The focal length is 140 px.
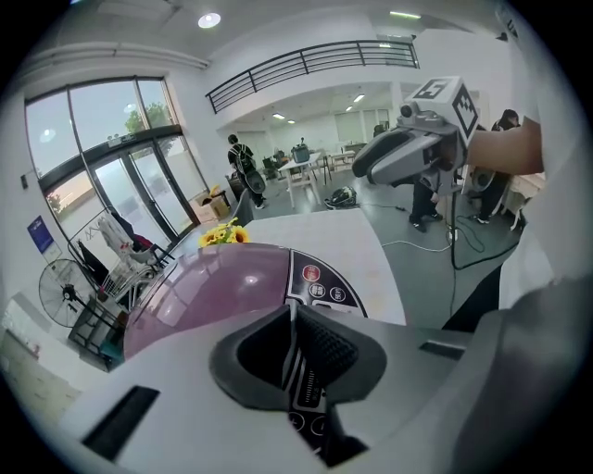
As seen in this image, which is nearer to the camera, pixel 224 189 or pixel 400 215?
pixel 400 215

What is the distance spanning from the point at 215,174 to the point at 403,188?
4906 millimetres

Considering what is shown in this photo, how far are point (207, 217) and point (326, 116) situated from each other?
19.255 feet

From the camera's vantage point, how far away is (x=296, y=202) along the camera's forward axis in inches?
112.49

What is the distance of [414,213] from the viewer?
1.53 meters

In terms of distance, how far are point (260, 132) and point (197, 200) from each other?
4292 mm

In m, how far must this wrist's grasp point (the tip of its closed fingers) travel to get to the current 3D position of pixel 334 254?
0.38

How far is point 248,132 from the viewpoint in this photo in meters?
4.82

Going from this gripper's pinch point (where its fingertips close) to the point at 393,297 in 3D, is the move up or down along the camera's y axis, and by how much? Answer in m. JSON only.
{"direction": "down", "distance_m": 0.097}

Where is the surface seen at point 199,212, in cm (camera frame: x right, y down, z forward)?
(-241.1, -65.6, 322.0)

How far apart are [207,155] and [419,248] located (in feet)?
16.97

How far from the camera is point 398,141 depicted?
13.6 centimetres

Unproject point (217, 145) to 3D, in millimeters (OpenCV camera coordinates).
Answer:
(-2442, -2990, 3738)

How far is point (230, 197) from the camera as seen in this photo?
4.20 m

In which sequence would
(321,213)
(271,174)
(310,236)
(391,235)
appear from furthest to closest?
(271,174) > (391,235) > (321,213) > (310,236)

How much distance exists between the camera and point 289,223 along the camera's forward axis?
0.69m

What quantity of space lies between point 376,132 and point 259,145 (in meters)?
4.51

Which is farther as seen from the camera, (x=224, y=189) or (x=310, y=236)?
(x=224, y=189)

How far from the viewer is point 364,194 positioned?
2390 mm

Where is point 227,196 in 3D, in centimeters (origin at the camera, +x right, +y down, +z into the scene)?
(-208.5, -131.5, 415.6)

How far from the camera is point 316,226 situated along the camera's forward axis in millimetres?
618

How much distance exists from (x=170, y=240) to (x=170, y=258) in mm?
583

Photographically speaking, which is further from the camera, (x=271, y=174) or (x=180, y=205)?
(x=271, y=174)

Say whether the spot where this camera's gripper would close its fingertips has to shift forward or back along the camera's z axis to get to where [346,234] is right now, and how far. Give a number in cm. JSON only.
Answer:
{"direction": "forward", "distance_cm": 41.6}

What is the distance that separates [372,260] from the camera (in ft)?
1.31

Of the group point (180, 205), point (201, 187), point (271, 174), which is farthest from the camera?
point (271, 174)

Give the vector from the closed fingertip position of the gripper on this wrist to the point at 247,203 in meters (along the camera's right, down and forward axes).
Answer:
(-0.441, -0.388, 1.189)
